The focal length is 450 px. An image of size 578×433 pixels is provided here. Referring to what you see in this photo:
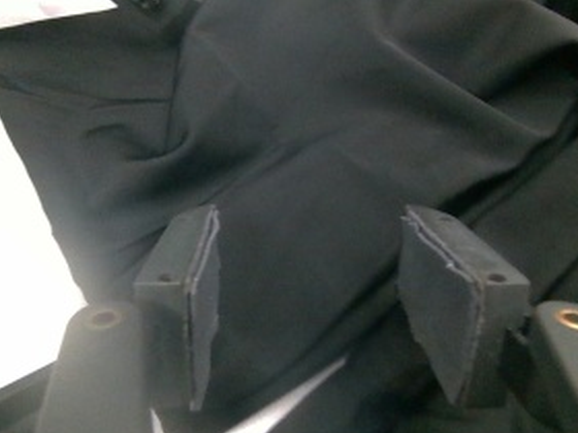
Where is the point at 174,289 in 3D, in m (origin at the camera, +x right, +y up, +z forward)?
(-0.017, -0.011, 0.067)

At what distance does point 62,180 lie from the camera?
13.7 cm

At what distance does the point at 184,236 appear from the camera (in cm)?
8.4

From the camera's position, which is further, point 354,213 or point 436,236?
point 354,213

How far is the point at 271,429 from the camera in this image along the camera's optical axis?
9.7cm

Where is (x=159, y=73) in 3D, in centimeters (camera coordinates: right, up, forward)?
(-4.9, 5.5, 16.8)

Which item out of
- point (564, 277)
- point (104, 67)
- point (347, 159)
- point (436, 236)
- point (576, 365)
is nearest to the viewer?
point (576, 365)

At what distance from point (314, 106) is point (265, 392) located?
9.2 centimetres

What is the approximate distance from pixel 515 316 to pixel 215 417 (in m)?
0.065

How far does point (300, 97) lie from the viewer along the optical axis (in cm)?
15.2

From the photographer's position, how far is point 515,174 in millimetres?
127

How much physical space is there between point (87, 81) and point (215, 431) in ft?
0.439

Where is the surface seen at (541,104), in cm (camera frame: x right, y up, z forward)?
(7.7, 3.4, 14.0)

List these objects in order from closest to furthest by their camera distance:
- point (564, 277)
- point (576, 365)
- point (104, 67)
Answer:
point (576, 365), point (564, 277), point (104, 67)

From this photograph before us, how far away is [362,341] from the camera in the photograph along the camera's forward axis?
10.6 cm

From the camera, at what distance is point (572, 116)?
0.135 meters

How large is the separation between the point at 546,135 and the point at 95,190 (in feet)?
0.434

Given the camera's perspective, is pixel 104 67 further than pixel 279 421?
Yes

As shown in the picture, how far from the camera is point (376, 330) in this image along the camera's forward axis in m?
0.107

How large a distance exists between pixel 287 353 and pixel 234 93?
0.092m

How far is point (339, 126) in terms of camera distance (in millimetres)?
145

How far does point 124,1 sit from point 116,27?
0.013m
